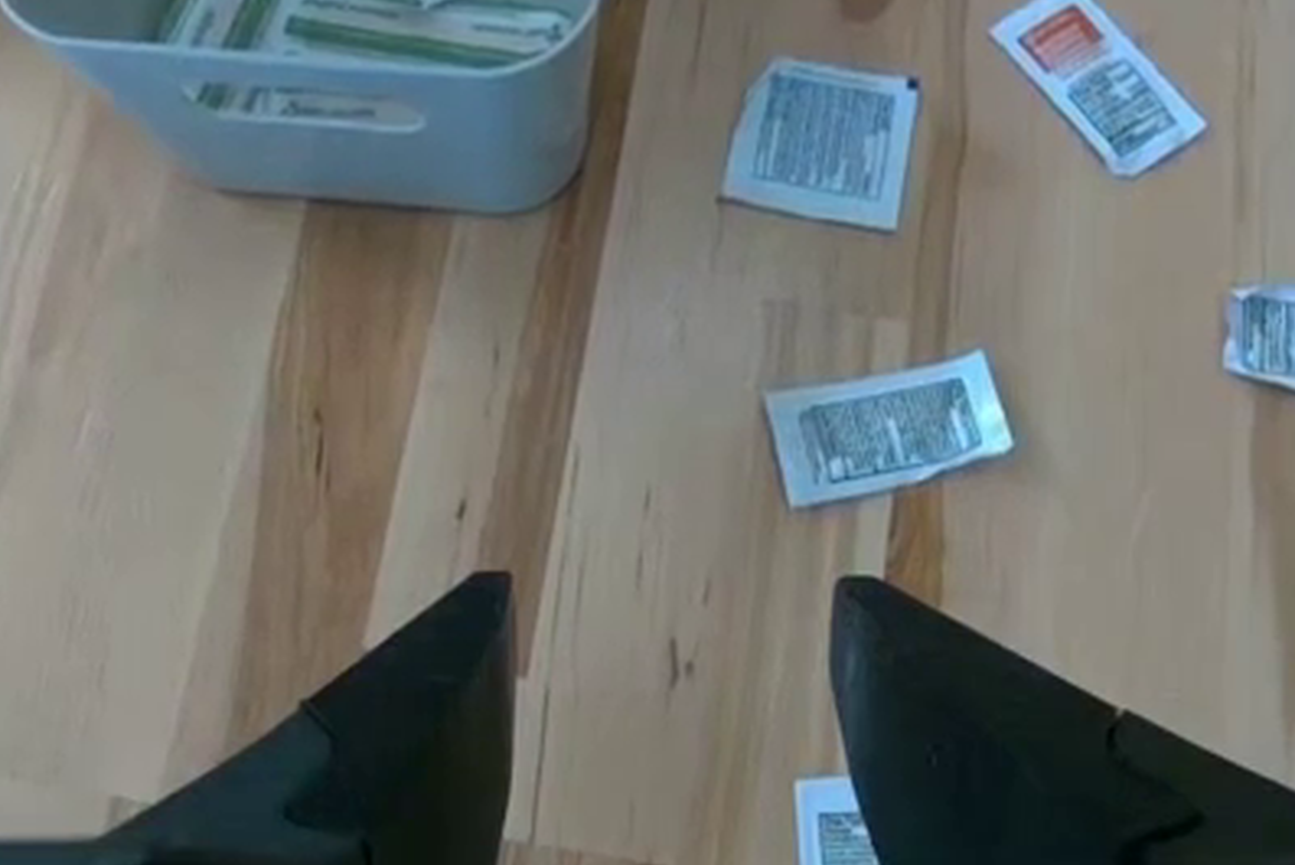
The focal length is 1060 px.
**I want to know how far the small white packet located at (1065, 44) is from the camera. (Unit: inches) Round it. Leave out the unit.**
12

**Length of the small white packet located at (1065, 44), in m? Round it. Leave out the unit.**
0.06

